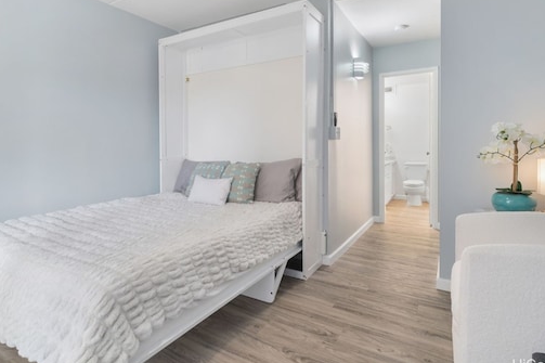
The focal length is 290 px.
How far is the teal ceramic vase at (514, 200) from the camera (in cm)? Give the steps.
Edges: (491, 201), (536, 201)
Actual span ≈ 27.9 cm
Span in pixels = 536 - 491 = 45 px
Distance = focal length * actual span / span in pixels = 290 * 27.9 / 45 = 179.8 cm
